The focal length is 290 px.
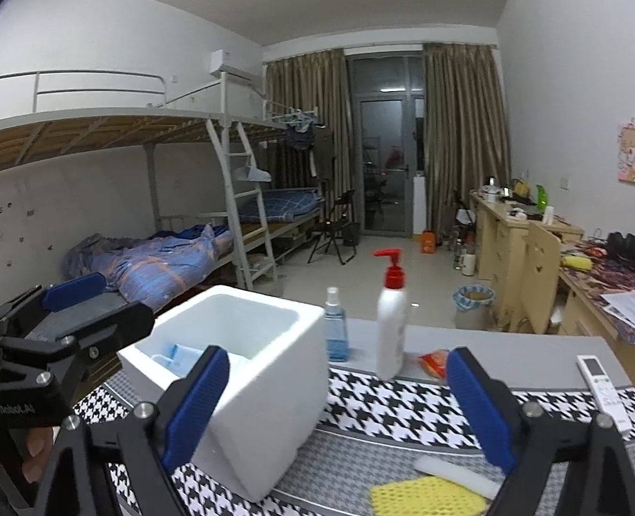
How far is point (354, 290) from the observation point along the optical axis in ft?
8.090

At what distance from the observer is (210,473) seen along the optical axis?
0.240m

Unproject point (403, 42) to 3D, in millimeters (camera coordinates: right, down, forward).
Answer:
(1094, -2931, 3012)

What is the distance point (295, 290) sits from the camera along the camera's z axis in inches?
100.49

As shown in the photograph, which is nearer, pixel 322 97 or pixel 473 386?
pixel 473 386

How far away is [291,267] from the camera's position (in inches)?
121.42

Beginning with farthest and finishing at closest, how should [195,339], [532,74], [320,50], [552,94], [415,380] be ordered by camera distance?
[320,50] → [532,74] → [552,94] → [415,380] → [195,339]

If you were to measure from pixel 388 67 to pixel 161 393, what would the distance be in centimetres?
432.1

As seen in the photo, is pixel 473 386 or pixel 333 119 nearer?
pixel 473 386

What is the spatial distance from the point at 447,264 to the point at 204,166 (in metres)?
2.924

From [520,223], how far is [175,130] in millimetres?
2544

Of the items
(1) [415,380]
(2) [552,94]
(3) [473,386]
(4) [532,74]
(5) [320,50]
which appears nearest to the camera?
(3) [473,386]

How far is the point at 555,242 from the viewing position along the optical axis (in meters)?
0.767

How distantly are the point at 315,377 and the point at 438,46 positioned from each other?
417.9 cm

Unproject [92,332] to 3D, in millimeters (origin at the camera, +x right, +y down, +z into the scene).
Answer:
(-102, 32, 98)

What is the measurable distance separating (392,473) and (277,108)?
174.24 inches

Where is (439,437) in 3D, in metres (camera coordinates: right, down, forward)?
(0.149, 0.224, 0.290)

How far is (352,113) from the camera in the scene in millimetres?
3673

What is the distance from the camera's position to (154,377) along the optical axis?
206 millimetres

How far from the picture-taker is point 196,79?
8.824ft

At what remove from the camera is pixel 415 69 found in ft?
10.495

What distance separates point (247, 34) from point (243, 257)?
3.460 m

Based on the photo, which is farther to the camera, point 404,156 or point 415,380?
point 404,156
